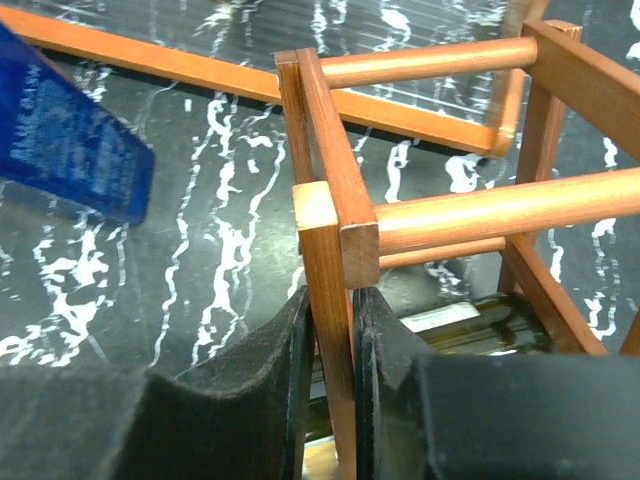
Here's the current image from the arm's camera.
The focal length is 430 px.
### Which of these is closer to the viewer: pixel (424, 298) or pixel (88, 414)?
pixel (88, 414)

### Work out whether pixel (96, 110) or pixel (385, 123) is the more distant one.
pixel (385, 123)

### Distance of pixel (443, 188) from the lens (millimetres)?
335

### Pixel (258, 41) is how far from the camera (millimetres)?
349

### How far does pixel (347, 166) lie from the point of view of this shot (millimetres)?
114

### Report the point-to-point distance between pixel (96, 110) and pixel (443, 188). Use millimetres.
238

